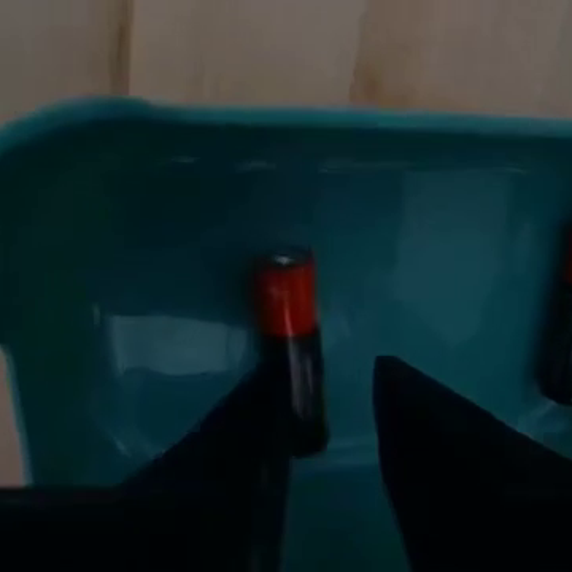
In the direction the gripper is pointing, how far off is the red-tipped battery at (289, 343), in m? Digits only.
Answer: 0.007
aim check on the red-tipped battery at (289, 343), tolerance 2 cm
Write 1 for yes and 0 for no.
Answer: 1
